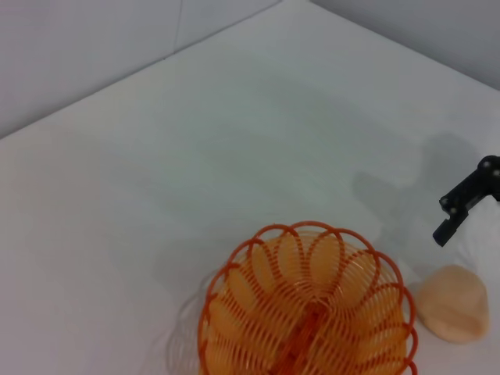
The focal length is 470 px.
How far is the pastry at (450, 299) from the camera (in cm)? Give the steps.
Physical size ≈ 6.1 cm
Edge pixels: (443, 267), (461, 343)
Apparent size = √((461 − 443)² + (343 − 267)²) = 78 px
Depth = focal length × physical size / apparent size = 470 × 6.1 / 78 = 36.8 cm
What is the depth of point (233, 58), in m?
0.62
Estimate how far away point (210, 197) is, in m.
0.43
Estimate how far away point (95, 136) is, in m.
0.45
